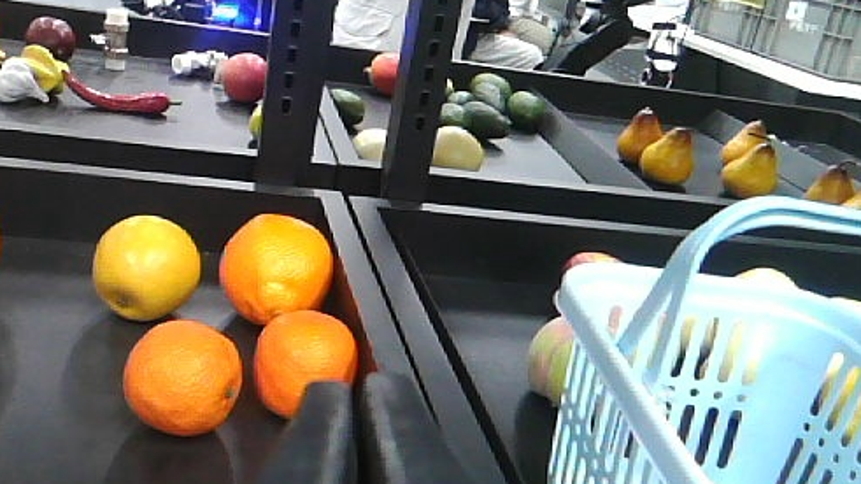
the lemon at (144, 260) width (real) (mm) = 81
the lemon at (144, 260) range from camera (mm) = 669
